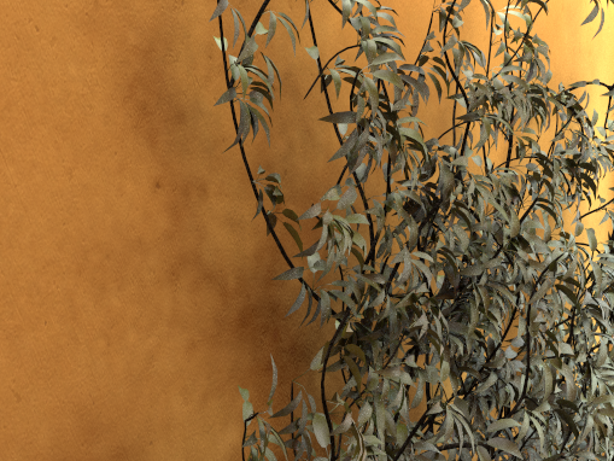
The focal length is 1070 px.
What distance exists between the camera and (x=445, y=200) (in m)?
2.30

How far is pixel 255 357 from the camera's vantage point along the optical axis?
2233mm

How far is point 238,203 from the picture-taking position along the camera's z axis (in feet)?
7.15

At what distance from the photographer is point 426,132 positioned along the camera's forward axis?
287cm

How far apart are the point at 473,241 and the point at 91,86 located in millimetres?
1053

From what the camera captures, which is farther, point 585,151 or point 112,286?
point 585,151

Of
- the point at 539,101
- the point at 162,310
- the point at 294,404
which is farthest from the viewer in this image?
the point at 539,101

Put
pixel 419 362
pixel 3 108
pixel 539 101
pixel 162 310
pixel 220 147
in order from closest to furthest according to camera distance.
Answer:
pixel 3 108 < pixel 162 310 < pixel 220 147 < pixel 539 101 < pixel 419 362

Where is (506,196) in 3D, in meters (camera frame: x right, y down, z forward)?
(0.46, -0.08, 2.54)

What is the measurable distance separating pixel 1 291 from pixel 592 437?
4.45 ft

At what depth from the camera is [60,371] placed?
5.79ft

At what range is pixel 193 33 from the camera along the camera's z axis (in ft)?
6.75

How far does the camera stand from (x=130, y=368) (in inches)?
75.3

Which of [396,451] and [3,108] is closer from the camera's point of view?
[3,108]

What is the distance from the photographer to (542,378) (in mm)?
2729

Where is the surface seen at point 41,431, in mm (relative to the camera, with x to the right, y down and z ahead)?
(-438, 332, 1730)

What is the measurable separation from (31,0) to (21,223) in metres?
0.36

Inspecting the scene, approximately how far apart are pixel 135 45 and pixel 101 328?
51cm

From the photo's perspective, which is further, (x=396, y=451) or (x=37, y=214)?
(x=396, y=451)

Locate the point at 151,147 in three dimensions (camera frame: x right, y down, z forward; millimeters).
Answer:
(-286, -152, 1956)

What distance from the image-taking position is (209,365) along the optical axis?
2103 millimetres

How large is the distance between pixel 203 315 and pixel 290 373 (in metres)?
0.34

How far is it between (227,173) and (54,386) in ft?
1.98
